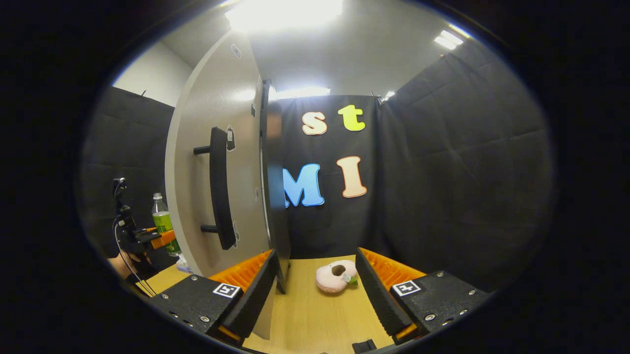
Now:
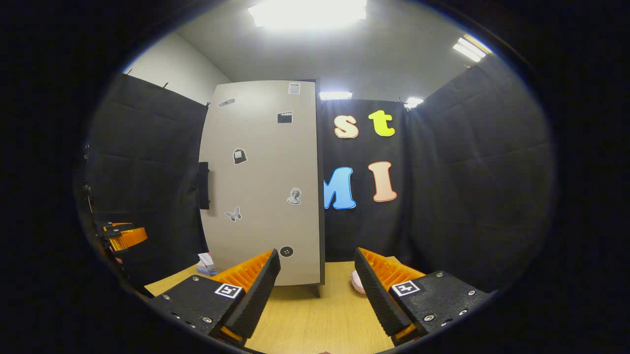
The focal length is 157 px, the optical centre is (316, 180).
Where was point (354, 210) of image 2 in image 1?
[323, 207]
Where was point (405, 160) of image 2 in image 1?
[375, 154]
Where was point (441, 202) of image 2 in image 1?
[413, 197]
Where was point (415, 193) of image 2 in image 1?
[386, 188]
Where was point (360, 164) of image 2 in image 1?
[328, 160]
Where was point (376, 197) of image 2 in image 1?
[345, 193]
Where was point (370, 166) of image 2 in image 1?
[338, 161]
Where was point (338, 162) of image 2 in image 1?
[306, 159]
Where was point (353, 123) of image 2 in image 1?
[322, 119]
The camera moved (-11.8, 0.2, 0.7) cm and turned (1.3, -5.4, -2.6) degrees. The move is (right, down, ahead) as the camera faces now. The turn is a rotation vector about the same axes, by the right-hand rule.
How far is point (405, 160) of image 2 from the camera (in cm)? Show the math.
Same point in image 1: (375, 154)
Lens distortion: too large to triangulate
Depth ≈ 102.1 cm
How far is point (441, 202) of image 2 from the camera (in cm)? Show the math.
Same point in image 1: (413, 197)
Lens distortion: too large to triangulate
Depth ≈ 69.2 cm
